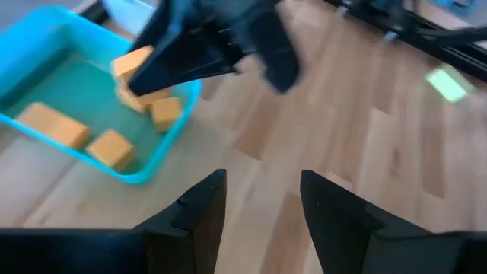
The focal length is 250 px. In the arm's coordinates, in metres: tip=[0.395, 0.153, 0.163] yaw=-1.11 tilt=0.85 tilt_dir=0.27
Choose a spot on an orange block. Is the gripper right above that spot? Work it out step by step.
Orange block: at (39, 117)
Spot straight below the gripper: (221, 232)
Error right in the image ≈ -0.197 m
Error up in the image ≈ 0.103 m
Image right, in the arm's axes = (cos(yaw), sin(yaw)) = (cos(-1.11), sin(-1.11)) = (0.445, -0.896)
Image up, in the arm's axes = (-sin(yaw), cos(yaw)) = (0.896, 0.445)
Move = error right * image right + error up * image up = -0.197 * (0.445, -0.896) + 0.103 * (0.896, 0.445) = (0.005, 0.222) m
New position = tip + move = (0.395, 0.153) + (0.005, 0.222) = (0.400, 0.375) m
Length of the move = sqrt(0.005^2 + 0.222^2) = 0.222 m
Lined up (within 0.02 m)? 0.222 >= 0.02, so no
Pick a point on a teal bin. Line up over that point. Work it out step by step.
Teal bin: at (59, 50)
Spot straight below the gripper: (221, 232)
Error right in the image ≈ -0.205 m
Error up in the image ≈ 0.194 m
Image right, in the arm's axes = (cos(yaw), sin(yaw)) = (cos(-1.11), sin(-1.11)) = (0.445, -0.896)
Image up, in the arm's axes = (-sin(yaw), cos(yaw)) = (0.896, 0.445)
Move = error right * image right + error up * image up = -0.205 * (0.445, -0.896) + 0.194 * (0.896, 0.445) = (0.083, 0.270) m
New position = tip + move = (0.395, 0.153) + (0.083, 0.270) = (0.478, 0.423) m
Length of the move = sqrt(0.083^2 + 0.270^2) = 0.282 m
Lined up to begin with (within 0.02 m)? 0.282 >= 0.02, so no
